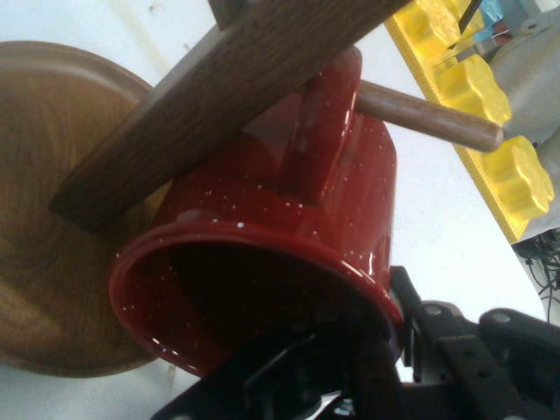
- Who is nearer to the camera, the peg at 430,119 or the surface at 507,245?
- The peg at 430,119.
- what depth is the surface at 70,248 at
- 0.219 m.
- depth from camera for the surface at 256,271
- 0.212 m.
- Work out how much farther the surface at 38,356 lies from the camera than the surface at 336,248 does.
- 0.063 m.
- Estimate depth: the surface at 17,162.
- 0.217 m.
